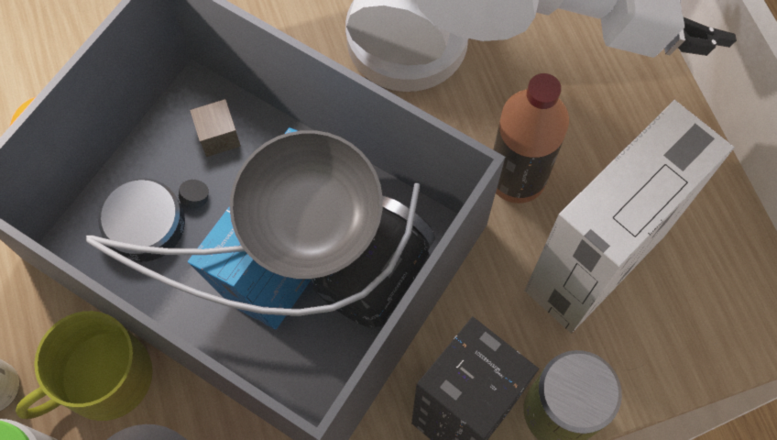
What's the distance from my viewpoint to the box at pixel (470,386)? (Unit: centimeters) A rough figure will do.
Approximately 73 centimeters

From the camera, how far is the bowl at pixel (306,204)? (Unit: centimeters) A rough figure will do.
Approximately 87 centimeters

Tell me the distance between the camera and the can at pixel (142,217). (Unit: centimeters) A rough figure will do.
Approximately 96 centimeters

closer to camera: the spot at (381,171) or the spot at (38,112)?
The spot at (38,112)

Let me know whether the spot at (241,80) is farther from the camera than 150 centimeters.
No

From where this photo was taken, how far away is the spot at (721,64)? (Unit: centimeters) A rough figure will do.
Approximately 99 centimeters

